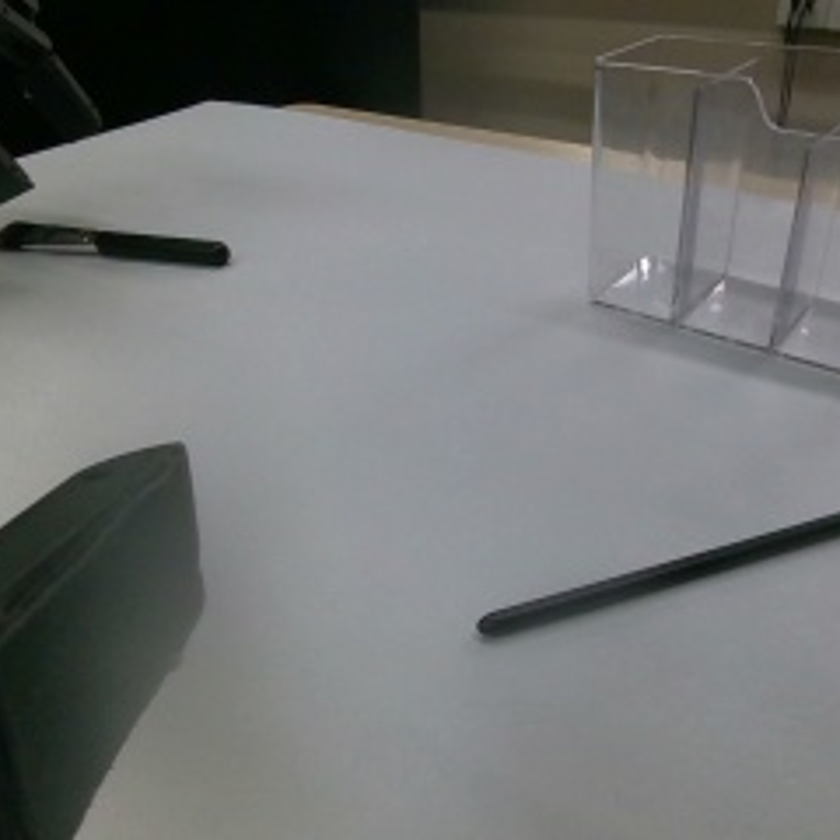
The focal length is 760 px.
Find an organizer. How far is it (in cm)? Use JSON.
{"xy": [782, 152], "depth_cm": 25.5}
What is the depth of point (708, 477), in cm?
24.0
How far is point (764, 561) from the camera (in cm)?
21.0
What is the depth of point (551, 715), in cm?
17.5
